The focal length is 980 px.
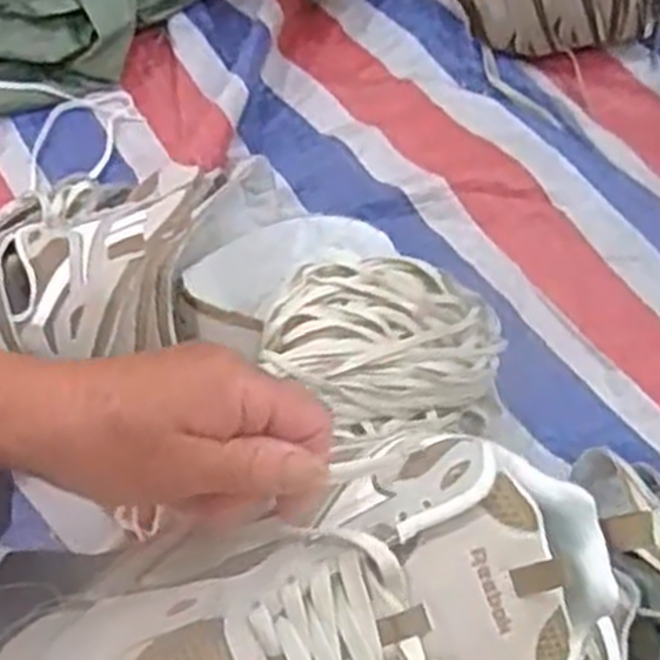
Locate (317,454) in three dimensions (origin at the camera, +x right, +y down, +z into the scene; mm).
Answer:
(-4, 49, 384)

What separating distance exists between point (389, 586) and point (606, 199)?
29.01 inches

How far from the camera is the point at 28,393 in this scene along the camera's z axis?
1.165 ft

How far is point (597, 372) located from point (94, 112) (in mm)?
589

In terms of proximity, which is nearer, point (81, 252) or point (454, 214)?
point (81, 252)

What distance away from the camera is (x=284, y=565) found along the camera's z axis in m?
0.387

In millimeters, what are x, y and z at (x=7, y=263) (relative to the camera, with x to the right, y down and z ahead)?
(-254, -51, 786)

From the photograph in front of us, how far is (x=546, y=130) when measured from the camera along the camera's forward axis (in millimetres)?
1062

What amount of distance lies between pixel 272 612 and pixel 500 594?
90mm

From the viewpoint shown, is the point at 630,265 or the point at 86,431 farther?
the point at 630,265

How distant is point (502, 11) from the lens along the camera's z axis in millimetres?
1072

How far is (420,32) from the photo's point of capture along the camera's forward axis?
1.126 m

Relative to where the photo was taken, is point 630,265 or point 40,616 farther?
point 630,265

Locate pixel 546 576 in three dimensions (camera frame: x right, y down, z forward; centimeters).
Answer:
(8.5, 9.7, 37.8)

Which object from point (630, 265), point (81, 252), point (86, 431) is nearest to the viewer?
point (86, 431)

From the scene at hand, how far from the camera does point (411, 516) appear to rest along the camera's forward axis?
1.263ft

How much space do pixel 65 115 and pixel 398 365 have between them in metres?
0.520

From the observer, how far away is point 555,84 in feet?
3.637

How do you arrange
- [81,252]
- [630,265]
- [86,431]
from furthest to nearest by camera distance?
[630,265] > [81,252] > [86,431]

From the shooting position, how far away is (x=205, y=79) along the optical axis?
1.064 m

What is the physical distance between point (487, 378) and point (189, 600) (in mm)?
464

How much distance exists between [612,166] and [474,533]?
749 mm

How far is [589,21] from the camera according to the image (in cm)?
107.2
